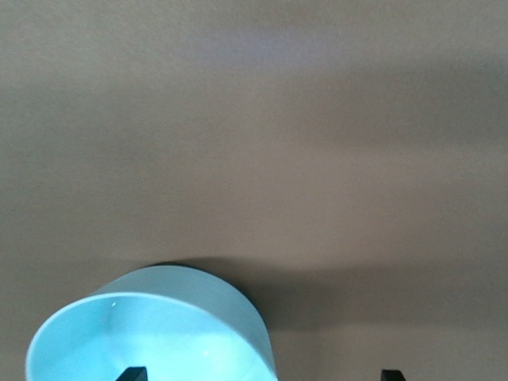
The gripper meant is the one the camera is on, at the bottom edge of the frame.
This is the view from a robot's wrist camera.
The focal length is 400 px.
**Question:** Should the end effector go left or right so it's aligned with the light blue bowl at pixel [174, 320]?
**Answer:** Left, as far as I can tell.

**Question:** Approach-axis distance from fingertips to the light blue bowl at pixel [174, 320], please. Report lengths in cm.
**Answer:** Roughly 5.7 centimetres ahead of the tips.

